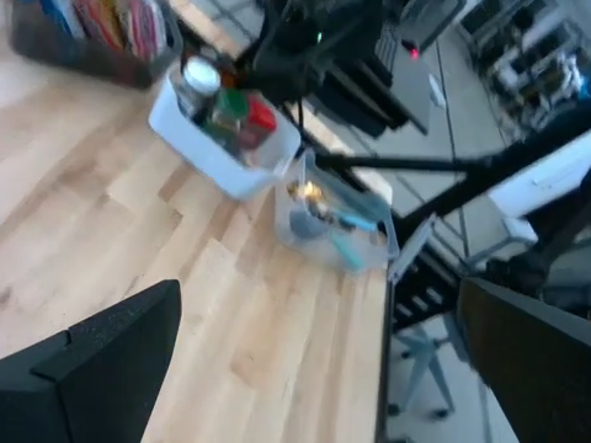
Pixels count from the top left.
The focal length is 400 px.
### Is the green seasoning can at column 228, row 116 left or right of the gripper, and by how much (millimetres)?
84 mm left

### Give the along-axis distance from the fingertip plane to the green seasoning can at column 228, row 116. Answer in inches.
16.7 in

